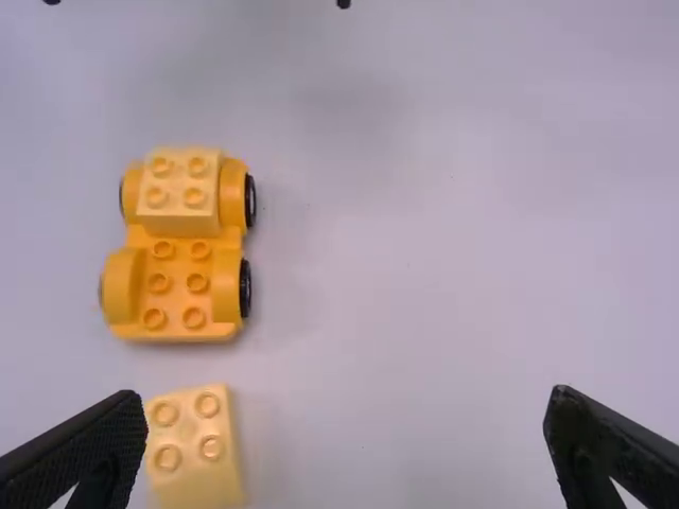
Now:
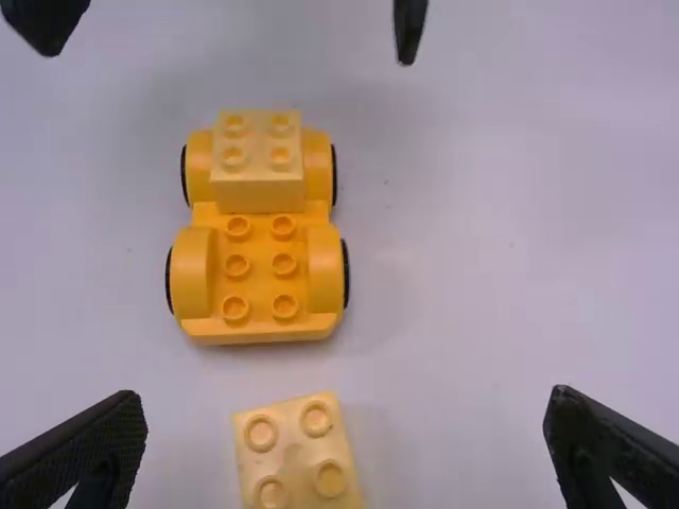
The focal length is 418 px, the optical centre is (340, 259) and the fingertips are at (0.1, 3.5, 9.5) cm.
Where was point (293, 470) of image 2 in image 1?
[185, 441]
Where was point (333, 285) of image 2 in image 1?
[230, 303]
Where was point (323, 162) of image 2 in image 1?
[236, 195]
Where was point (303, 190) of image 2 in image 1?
[217, 220]
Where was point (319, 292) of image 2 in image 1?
[220, 307]
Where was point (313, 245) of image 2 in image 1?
[217, 270]
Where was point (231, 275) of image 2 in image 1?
[153, 290]
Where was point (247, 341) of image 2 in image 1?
[166, 341]
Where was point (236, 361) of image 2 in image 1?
[159, 354]
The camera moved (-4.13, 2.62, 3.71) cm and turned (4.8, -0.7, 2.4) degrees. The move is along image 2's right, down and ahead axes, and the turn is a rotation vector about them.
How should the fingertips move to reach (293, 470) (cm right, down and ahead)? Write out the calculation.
In image 1: (185, 441)
Lens distortion: small
Corrected for the turn = (185, 441) rotated by (-4.8, 0.7, -2.4) degrees = (193, 490)
Disparity in x = 193 - 293 = -100 px
Pixels from centre = 193 - 340 = -147 px
Depth = (focal length * move right - pixels from centre * move ahead) / disparity = (418 * (-4.13) - (-147) * 3.71) / (-100) = (-1726.34 - (-545.37)) / (-100) = -1180.97 / (-100) = 11.8 cm
Right of the camera = (x - centre x) * depth / focal length = (293 - 340) * 11.8 / 418 = -1.3 cm
Down from the camera = (y - centre y) * depth / focal length = (470 - 259) * 11.8 / 418 = 6.0 cm
Offset = (right, down, depth) - fingertips = (-1.3, 6.0, 11.8) - (0.1, 3.5, 9.5) = (-1.4, 2.5, 2.3) cm
Would closing now pinch that exact spot? no
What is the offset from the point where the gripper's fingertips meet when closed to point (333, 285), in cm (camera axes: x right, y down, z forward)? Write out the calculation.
In image 1: (230, 303)
Lens distortion: small
Corrected for the turn = (230, 303) rotated by (-4.8, 0.7, -2.4) degrees = (237, 343)
Disparity in x = 237 - 333 = -96 px
Pixels from centre = 237 - 340 = -103 px
Depth = (focal length * move right - pixels from centre * move ahead) / disparity = (418 * (-4.13) - (-103) * 3.71) / (-96) = (-1726.34 - (-382.13)) / (-96) = -1344.21 / (-96) = 14.0 cm
Right of the camera = (x - centre x) * depth / focal length = (333 - 340) * 14.0 / 418 = -0.2 cm
Down from the camera = (y - centre y) * depth / focal length = (285 - 259) * 14.0 / 418 = 0.9 cm
Offset = (right, down, depth) - fingertips = (-0.2, 0.9, 14.0) - (0.1, 3.5, 9.5) = (-0.3, -2.6, 4.5) cm
Would closing now pinch that exact spot? no
